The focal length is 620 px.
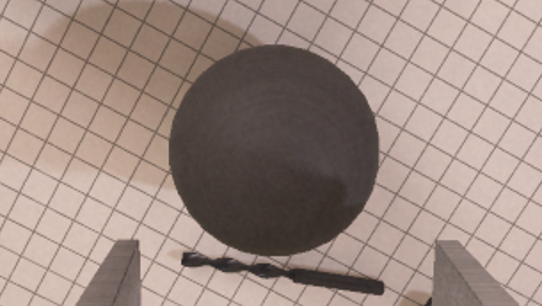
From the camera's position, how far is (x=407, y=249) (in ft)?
0.69

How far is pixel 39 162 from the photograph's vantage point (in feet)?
0.65

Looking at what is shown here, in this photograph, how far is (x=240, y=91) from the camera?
0.15 meters

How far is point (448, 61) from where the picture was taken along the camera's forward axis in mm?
194

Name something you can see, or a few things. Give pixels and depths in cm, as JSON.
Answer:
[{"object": "ball", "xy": [274, 150], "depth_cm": 14.1}]

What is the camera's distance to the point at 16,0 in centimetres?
18.3

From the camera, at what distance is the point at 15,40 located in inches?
7.32
